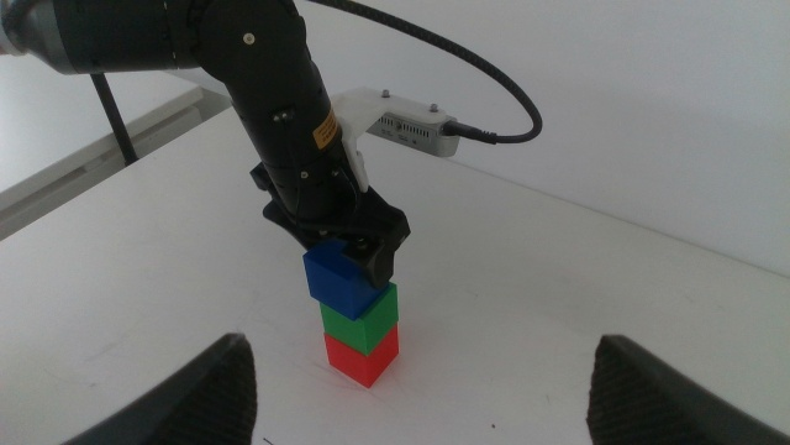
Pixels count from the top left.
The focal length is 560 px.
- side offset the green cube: 3.7 centimeters to the left
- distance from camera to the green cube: 48.0 centimeters
